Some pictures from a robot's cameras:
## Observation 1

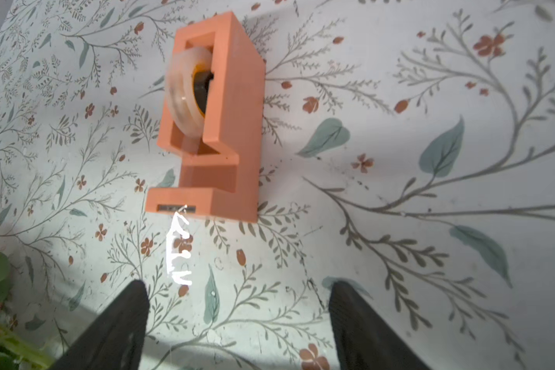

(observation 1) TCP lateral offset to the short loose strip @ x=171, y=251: left by 5.3 centimeters
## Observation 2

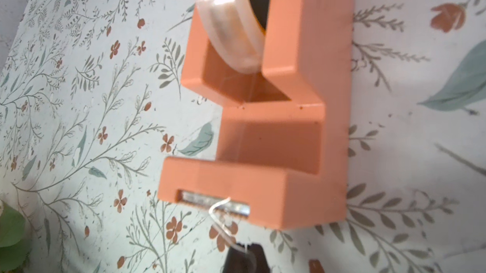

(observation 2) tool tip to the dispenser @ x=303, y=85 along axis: 0.5 centimeters
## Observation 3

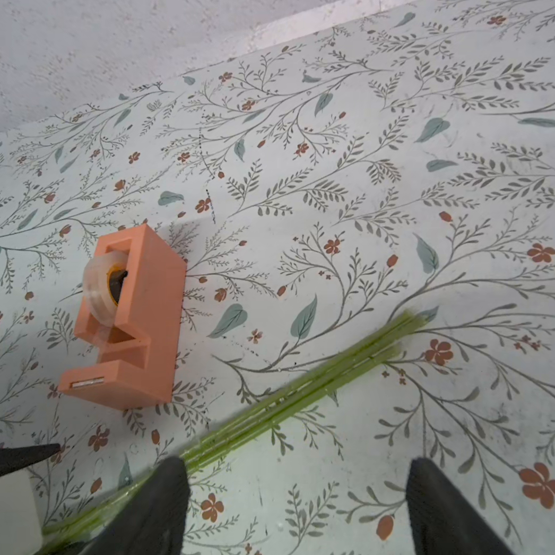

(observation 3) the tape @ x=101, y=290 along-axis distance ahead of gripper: 14.2 centimeters
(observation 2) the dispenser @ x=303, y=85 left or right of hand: right
